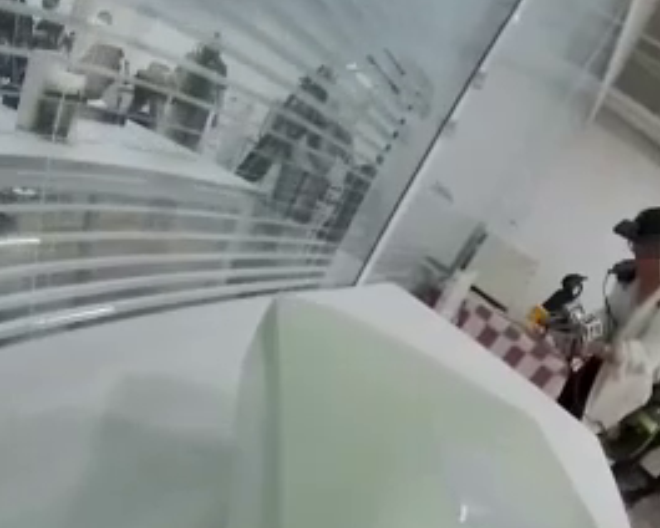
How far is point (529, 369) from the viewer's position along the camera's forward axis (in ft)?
4.248

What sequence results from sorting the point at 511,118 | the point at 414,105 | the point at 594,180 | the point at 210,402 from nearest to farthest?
the point at 210,402, the point at 414,105, the point at 511,118, the point at 594,180

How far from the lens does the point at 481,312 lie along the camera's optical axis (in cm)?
139.0

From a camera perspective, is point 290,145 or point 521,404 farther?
point 521,404

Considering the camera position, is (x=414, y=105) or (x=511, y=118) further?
(x=511, y=118)

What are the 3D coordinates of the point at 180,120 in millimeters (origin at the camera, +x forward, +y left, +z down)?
(289, 112, -114)

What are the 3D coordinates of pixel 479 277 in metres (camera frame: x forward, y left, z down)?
(1.610, -0.651, 0.037)

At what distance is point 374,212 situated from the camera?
64.5 cm

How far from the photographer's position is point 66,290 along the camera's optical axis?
26.2 centimetres

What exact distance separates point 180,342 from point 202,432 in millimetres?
108

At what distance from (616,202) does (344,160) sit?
13.121 feet

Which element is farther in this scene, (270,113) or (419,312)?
(419,312)

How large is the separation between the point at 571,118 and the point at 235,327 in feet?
8.118

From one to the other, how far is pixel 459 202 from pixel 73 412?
1.039 m

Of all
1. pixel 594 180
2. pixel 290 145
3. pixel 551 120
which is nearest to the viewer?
pixel 290 145

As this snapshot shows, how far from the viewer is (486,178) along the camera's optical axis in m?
1.153

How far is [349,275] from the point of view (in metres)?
0.695

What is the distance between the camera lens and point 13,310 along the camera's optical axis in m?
0.225

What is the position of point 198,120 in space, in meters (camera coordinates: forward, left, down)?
(0.303, 0.102, -0.117)

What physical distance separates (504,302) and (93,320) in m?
1.567

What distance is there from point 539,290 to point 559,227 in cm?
66.2

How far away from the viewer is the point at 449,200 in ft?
3.129

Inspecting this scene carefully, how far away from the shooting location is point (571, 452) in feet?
1.697
